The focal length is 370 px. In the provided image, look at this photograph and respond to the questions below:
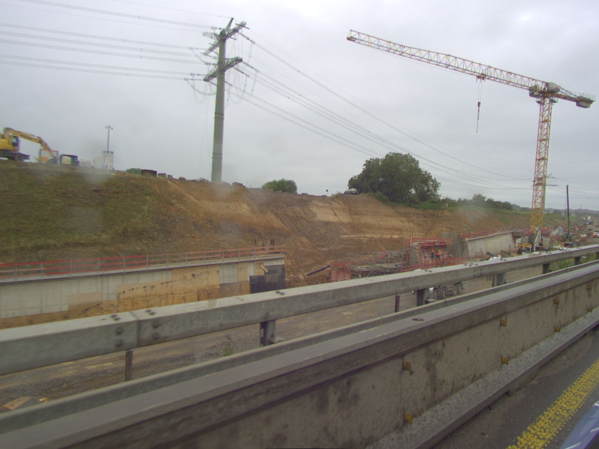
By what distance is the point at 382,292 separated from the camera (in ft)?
153

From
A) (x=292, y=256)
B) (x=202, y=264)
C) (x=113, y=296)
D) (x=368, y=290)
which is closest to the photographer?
(x=113, y=296)

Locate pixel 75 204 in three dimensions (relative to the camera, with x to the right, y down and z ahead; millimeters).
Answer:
(-24102, -2066, 40564)

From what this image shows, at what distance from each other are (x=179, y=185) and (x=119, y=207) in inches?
690

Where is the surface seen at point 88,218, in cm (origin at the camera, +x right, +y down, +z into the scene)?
(-2229, -60, 3973)

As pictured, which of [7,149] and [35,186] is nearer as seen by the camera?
[35,186]

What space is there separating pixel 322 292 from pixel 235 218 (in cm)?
2006

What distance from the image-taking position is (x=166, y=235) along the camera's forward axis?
4192cm

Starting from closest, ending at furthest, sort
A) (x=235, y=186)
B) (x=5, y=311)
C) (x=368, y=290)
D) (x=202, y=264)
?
(x=5, y=311), (x=202, y=264), (x=368, y=290), (x=235, y=186)

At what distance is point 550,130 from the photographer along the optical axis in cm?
7490

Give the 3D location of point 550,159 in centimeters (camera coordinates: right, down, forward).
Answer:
(5165, -1291, 7516)

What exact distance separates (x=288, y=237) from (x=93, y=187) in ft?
103

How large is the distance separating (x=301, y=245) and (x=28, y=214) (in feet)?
130

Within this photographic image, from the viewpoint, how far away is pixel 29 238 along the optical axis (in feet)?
115

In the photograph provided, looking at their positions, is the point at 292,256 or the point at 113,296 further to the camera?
the point at 292,256

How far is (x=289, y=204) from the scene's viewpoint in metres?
80.0

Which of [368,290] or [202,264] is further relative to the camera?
[368,290]

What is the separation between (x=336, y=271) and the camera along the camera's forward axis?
173 feet

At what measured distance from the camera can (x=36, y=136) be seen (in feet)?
159

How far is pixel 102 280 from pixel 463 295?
97.9 feet

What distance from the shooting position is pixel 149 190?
48.5m

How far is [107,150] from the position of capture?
175 feet

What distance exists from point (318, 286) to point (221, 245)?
17007 mm
